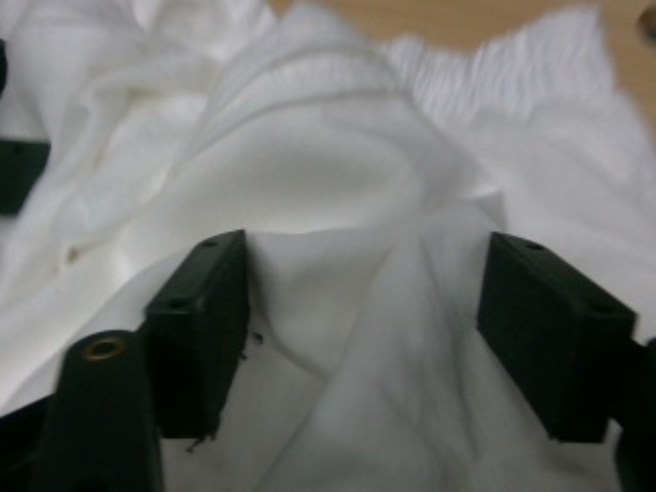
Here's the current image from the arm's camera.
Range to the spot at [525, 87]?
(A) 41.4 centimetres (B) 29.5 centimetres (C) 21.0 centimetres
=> (C)
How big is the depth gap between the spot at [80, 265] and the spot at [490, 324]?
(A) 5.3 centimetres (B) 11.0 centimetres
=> (A)
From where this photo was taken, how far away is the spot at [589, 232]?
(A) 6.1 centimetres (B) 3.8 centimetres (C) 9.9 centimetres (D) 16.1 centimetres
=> (D)
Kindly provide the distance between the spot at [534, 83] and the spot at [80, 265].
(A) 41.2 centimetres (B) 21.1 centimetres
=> (B)
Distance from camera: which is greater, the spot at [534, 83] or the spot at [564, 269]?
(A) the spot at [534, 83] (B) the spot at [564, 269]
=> (A)
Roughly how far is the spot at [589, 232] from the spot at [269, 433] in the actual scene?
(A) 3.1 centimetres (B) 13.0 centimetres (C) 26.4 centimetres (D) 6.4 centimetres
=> (B)
